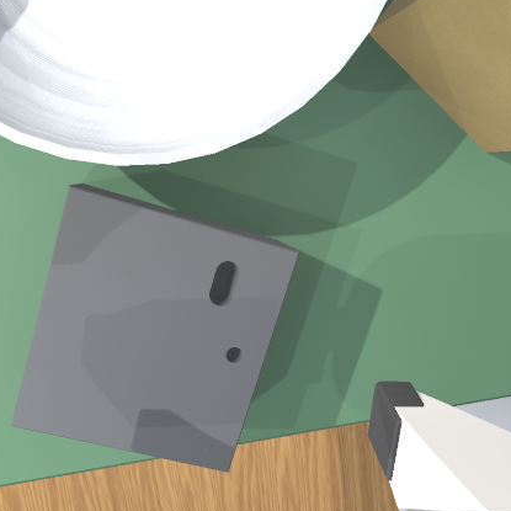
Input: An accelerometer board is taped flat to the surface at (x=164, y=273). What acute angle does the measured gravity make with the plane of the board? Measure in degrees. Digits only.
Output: 90
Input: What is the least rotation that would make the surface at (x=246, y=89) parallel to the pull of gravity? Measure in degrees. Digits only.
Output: 36
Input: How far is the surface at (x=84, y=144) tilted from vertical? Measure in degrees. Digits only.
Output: 26
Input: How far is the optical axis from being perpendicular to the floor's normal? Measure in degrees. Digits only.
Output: 76
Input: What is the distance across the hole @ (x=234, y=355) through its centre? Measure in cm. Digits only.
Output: 0.5
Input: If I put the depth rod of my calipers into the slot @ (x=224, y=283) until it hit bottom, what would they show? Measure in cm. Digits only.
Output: 1.4
